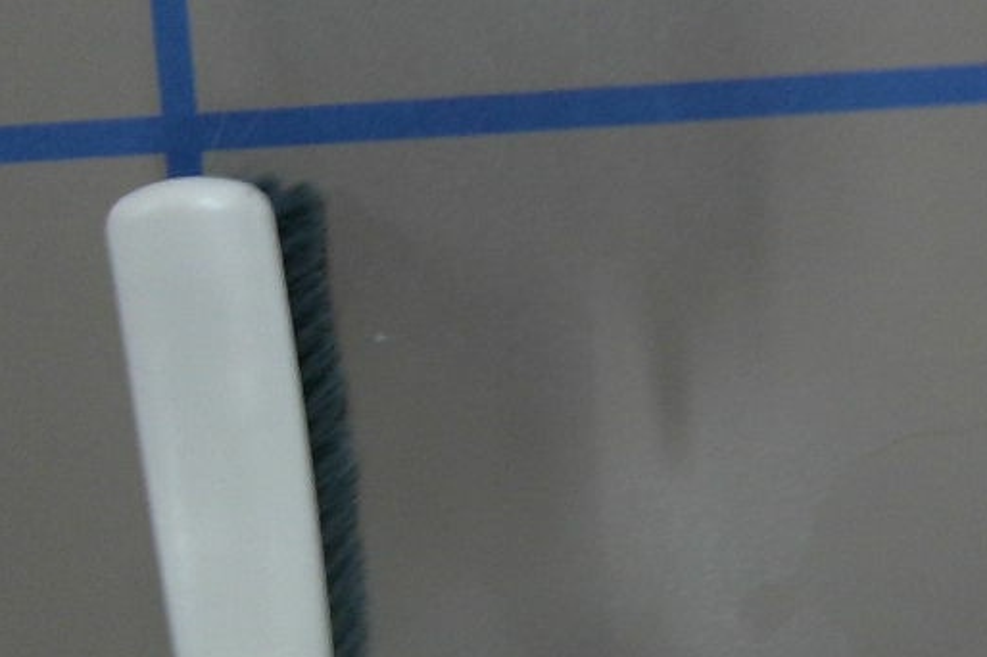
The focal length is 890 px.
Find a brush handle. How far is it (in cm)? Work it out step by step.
Location: (192, 243)
Edges: (153, 533), (313, 508)
Span in the image = √((313 − 153)² + (533 − 508)²) = 162 px
True span ≈ 4.0 cm
Depth = focal length × true span ÷ span in the image = 890 × 4.0 ÷ 162 = 22.0 cm
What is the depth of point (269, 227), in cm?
21.7
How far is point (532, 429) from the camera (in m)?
0.251
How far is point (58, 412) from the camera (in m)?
0.257
